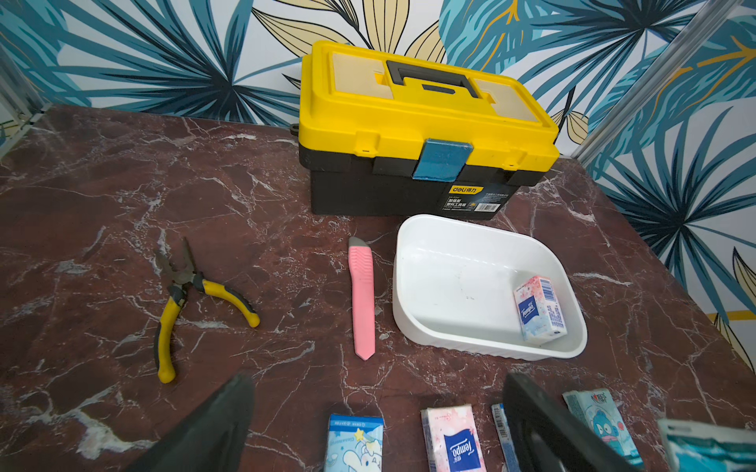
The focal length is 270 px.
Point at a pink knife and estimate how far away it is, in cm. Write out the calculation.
Position in the image: (362, 298)
Edges: (359, 238), (365, 359)
Size in the image = √((365 - 359)² + (359 - 238)²) = 121 px
True size ≈ 15.4 cm
Depth = focal length · true size / size in the image = 270 · 15.4 / 121 = 34.4 cm
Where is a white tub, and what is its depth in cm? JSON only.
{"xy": [450, 286], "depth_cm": 39.2}
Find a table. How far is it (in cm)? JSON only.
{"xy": [102, 184], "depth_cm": 36.7}
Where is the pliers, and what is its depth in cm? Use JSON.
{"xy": [184, 286], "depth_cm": 30.6}
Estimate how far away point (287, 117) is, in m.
0.539
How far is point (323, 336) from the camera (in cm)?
31.7
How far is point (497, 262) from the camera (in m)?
0.427
